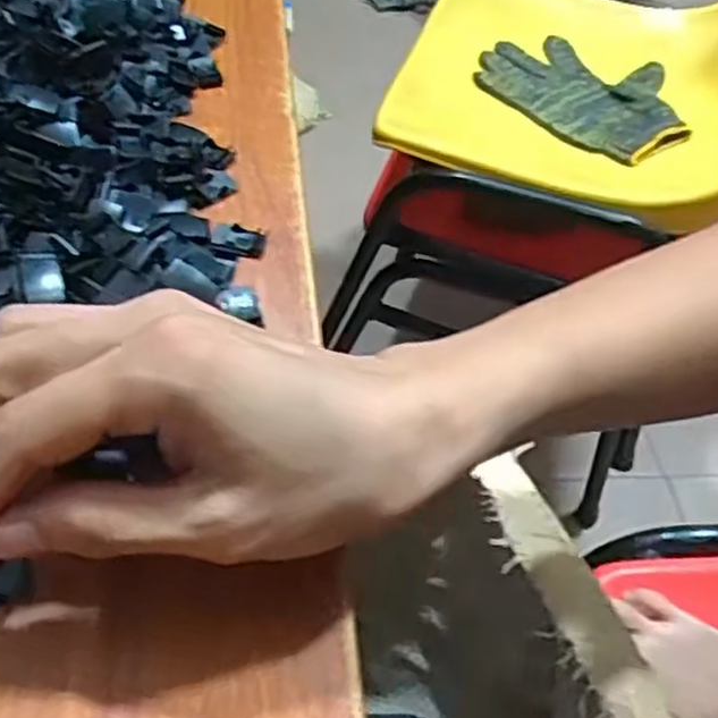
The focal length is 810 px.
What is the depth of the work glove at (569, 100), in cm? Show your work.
Edge pixels: (473, 75), (691, 132)
Physical span ≈ 21.3 cm
Apparent span = sqrt((691 - 473)^2 + (132 - 75)^2) = 225 px
Distance from the camera = focal length * physical span / apparent span = 810 * 21.3 / 225 = 76.7 cm
